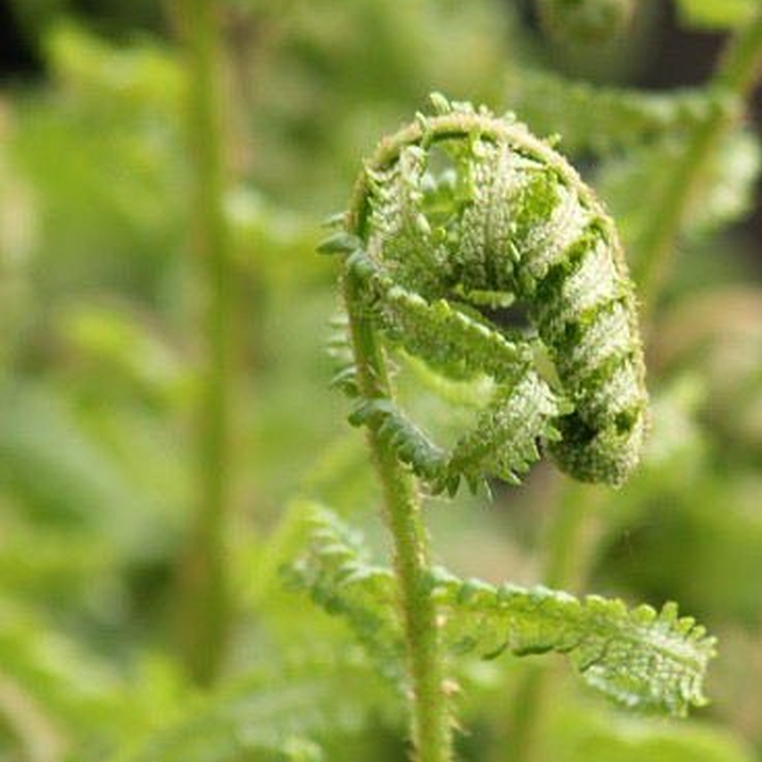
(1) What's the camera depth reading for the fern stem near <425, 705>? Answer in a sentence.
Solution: I'd say 350 millimeters.
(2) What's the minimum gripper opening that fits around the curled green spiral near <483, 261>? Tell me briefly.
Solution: roughly 35 millimeters
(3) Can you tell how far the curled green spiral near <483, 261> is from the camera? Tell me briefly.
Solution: Approximately 329 millimeters.
